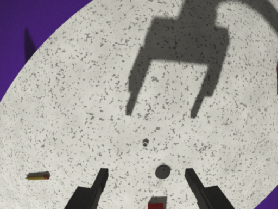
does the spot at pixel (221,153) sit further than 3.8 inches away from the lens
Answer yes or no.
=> Yes
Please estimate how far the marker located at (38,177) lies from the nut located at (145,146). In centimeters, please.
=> 25.5 centimeters
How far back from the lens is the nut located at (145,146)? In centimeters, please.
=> Estimated at 23.0 centimeters.
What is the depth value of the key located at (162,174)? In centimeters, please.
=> That's 23.1 centimeters.
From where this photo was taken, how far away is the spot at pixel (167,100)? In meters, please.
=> Roughly 0.227 meters from the viewpoint.
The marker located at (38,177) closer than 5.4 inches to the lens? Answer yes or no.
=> No
